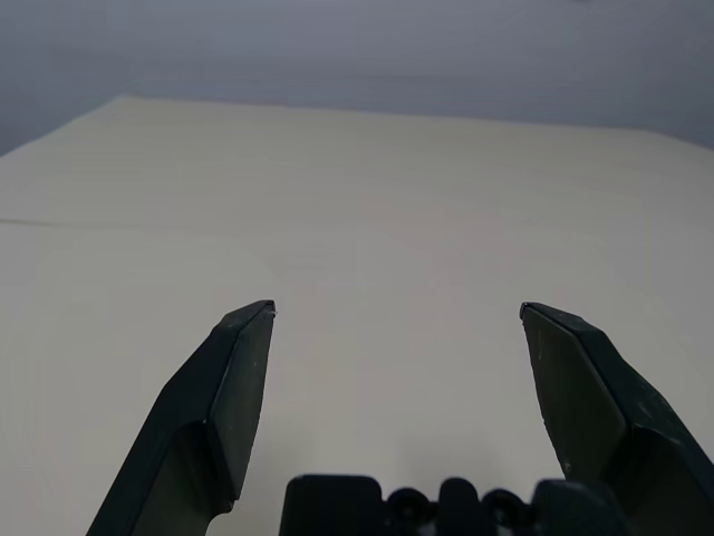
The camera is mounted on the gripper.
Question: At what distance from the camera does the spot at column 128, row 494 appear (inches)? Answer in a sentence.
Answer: Looking through the camera, the spot at column 128, row 494 is about 2.4 inches away.

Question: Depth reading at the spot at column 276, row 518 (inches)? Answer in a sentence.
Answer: Looking through the camera, the spot at column 276, row 518 is about 7.0 inches away.

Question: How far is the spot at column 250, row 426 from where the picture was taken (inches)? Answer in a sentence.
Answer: The camera sees the spot at column 250, row 426 at a depth of 3.8 inches.

